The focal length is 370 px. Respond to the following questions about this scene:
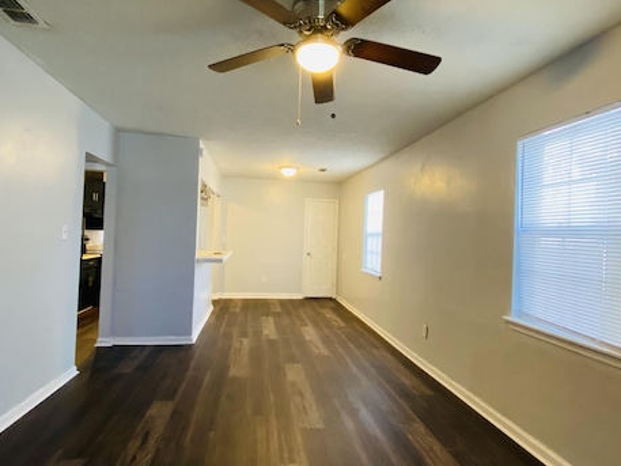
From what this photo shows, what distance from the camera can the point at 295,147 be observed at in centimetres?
442

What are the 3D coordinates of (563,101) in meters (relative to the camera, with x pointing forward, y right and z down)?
(2.12, 1.43, -0.75)

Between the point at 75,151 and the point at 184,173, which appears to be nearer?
the point at 75,151

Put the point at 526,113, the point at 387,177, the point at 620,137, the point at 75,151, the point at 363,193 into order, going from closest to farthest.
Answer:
the point at 620,137 < the point at 526,113 < the point at 75,151 < the point at 387,177 < the point at 363,193

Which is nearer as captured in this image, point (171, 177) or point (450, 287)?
point (450, 287)

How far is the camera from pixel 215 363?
140 inches

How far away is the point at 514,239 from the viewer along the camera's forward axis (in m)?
2.50

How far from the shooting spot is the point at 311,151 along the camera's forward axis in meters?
4.62

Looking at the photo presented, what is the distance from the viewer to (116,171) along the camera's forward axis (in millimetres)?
3934

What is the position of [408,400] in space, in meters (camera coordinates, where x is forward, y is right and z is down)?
(2.91, 0.76, 1.31)

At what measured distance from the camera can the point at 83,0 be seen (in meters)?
1.68

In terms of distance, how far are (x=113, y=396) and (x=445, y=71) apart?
10.8ft

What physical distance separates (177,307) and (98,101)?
7.29 feet

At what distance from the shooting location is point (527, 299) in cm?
243

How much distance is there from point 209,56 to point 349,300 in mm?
5017

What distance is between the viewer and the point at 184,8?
173 centimetres

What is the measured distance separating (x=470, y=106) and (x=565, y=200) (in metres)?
1.16

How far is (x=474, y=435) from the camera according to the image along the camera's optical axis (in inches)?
95.2

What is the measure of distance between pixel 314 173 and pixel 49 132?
13.6ft

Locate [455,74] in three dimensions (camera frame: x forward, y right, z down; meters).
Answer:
(2.37, 0.92, -1.01)

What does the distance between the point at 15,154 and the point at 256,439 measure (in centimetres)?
232

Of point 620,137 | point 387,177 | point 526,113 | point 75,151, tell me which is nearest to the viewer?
point 620,137

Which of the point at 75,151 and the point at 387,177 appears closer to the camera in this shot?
the point at 75,151
